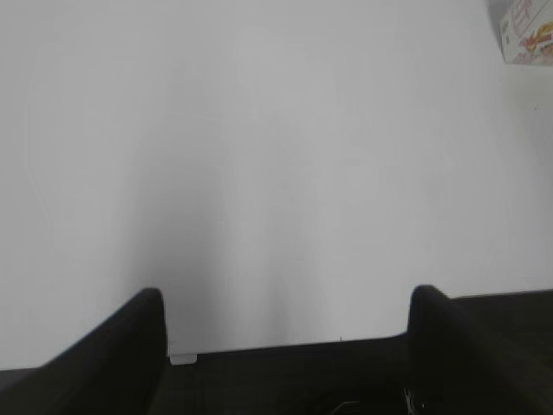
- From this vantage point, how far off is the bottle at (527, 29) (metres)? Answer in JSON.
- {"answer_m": 0.349}
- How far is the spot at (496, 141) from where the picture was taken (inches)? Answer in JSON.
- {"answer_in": 14.2}
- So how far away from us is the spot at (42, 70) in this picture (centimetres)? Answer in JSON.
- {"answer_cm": 40.9}
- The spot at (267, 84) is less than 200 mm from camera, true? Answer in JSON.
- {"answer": false}
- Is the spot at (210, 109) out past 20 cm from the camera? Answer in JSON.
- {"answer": true}
